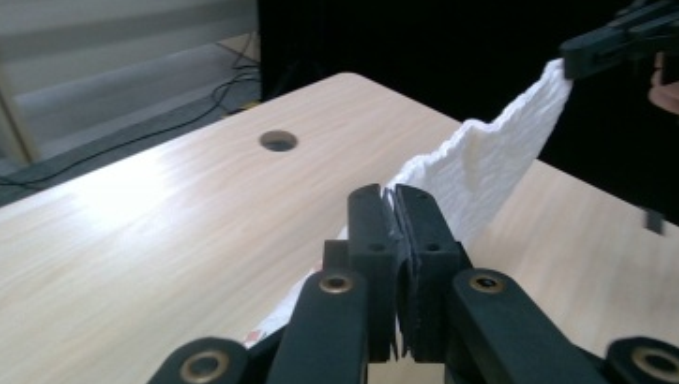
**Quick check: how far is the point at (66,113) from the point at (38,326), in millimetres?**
Approx. 1453 mm.

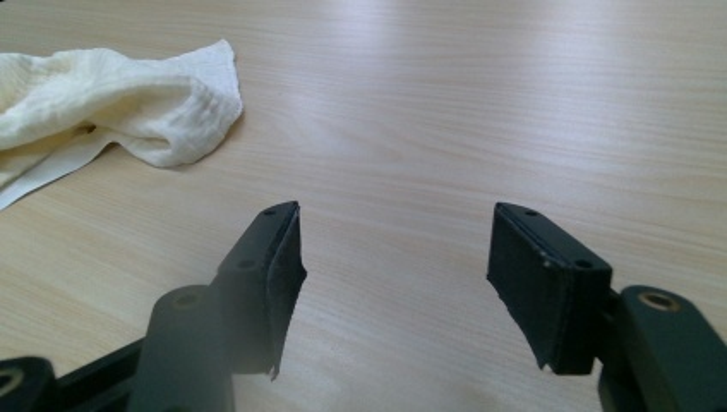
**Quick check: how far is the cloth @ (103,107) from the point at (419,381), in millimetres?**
Approx. 229 mm.

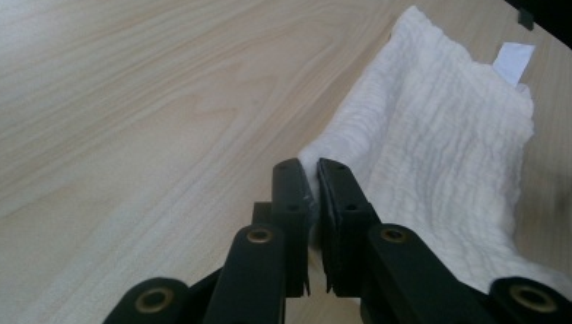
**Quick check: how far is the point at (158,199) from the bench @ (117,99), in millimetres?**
Approx. 59 mm.

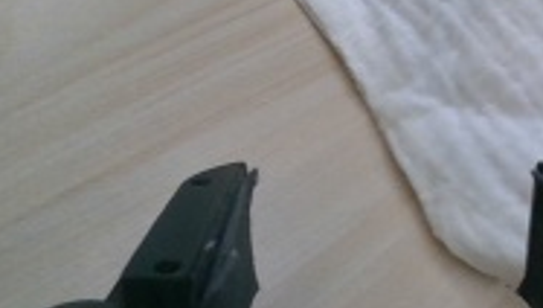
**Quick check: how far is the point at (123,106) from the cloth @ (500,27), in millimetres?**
Approx. 117 mm.

